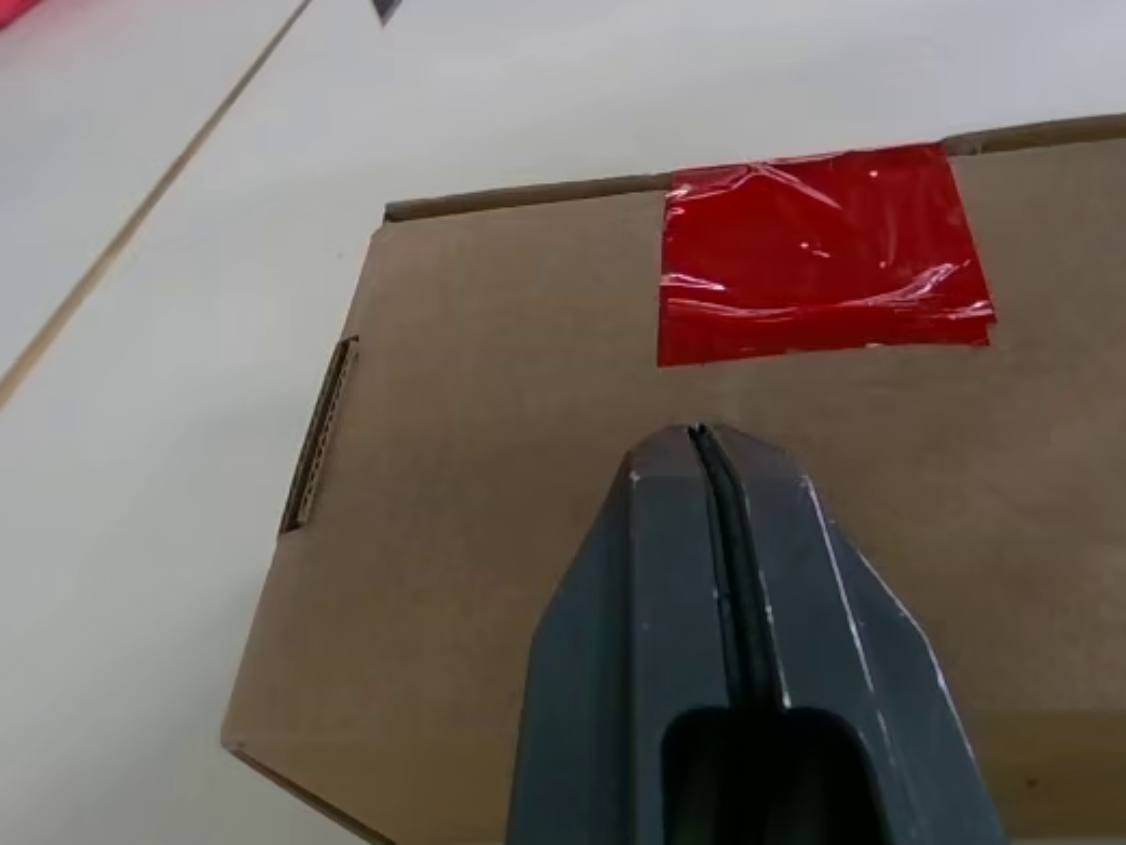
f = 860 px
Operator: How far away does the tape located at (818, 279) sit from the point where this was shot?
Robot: The distance between the lens and the tape located at (818, 279) is 0.119 m.
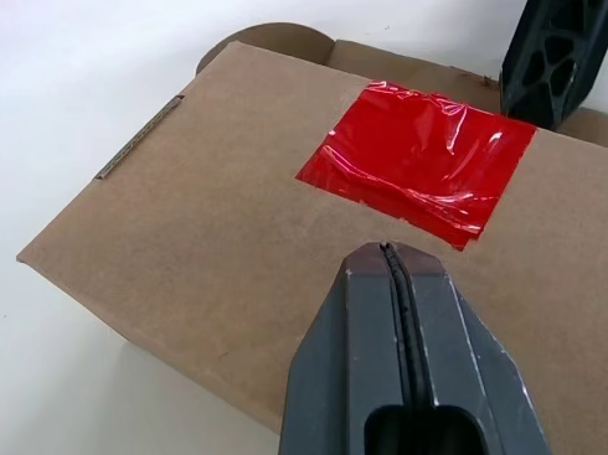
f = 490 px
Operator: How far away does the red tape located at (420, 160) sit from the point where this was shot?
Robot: The distance between the lens and the red tape located at (420, 160) is 0.120 m.
